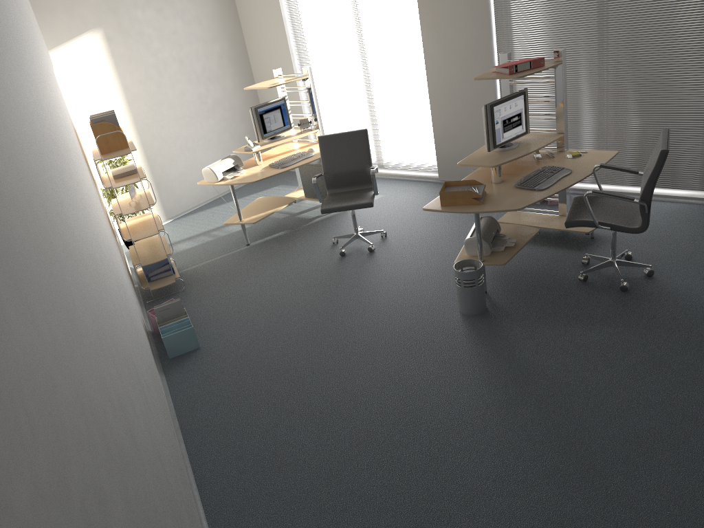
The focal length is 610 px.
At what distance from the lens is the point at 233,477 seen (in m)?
3.44

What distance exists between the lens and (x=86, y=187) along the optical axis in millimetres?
3857

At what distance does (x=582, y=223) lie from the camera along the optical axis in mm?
4342

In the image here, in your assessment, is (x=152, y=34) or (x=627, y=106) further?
(x=152, y=34)

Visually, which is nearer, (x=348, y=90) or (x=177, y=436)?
(x=177, y=436)

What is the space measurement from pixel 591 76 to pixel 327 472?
14.4 ft

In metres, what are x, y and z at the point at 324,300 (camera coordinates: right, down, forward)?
(-0.23, 0.30, 5.11)

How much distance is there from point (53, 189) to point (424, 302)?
328 centimetres

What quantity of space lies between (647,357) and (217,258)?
4.16 m

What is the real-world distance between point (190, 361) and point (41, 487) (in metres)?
4.03

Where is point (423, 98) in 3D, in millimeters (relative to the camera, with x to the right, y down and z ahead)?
(813, -1870, 6896)

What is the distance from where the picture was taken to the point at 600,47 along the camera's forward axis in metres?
5.48

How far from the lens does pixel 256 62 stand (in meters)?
8.22

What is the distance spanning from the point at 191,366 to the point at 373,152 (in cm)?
411

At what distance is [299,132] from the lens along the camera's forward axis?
22.5ft

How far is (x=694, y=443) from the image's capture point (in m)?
3.08

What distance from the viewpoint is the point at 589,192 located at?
418cm

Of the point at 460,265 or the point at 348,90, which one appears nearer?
the point at 460,265

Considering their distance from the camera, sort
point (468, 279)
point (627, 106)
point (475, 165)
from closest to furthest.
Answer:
point (468, 279) < point (475, 165) < point (627, 106)

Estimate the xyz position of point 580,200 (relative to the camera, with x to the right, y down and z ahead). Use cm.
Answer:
(175, -49, 466)

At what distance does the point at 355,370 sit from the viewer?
4140 mm

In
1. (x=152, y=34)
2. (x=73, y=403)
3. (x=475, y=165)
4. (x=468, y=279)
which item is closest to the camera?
(x=73, y=403)

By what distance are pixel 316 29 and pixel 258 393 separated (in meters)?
4.98
